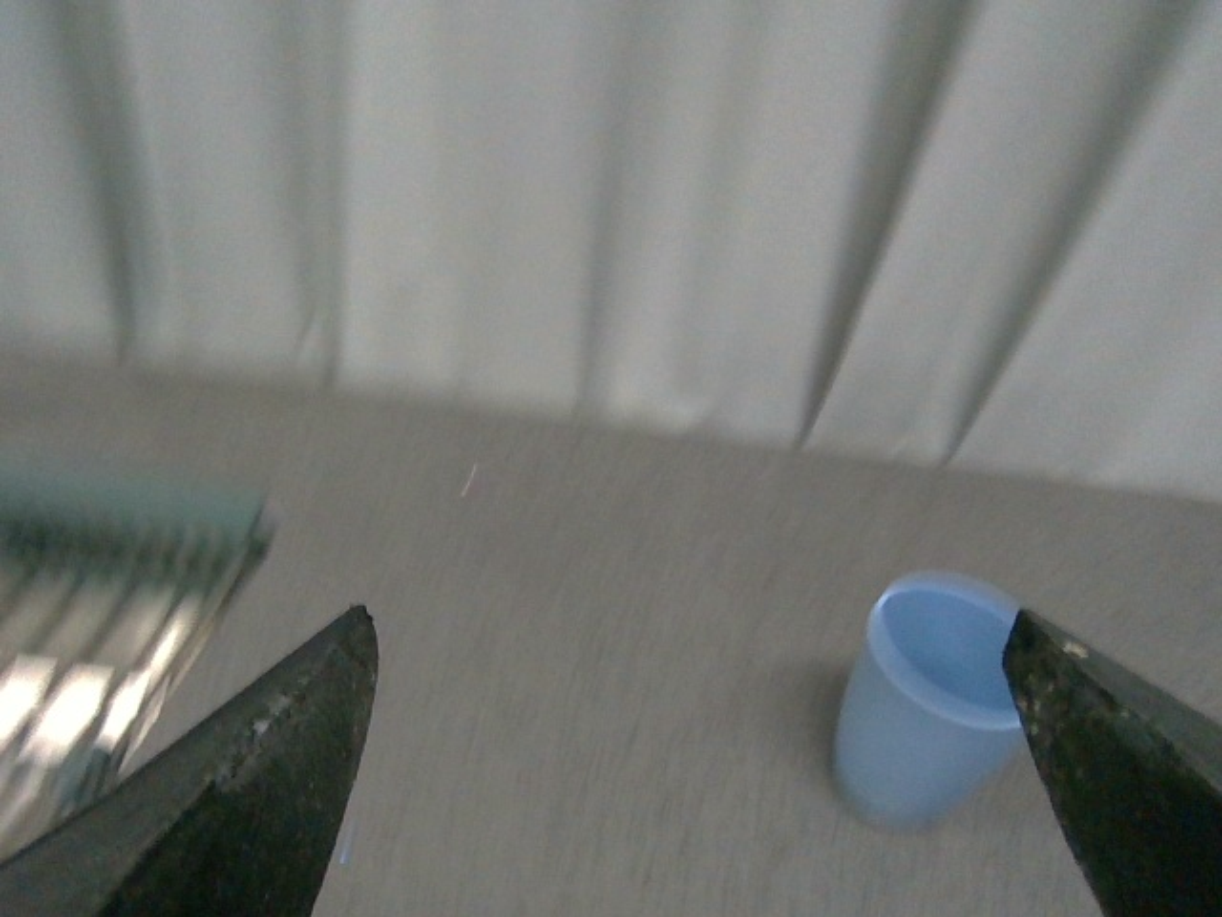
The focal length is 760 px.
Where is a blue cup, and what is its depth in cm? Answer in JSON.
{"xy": [923, 746], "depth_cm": 34.1}
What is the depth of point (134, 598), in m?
0.45
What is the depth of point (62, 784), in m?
0.36
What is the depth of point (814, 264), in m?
0.57
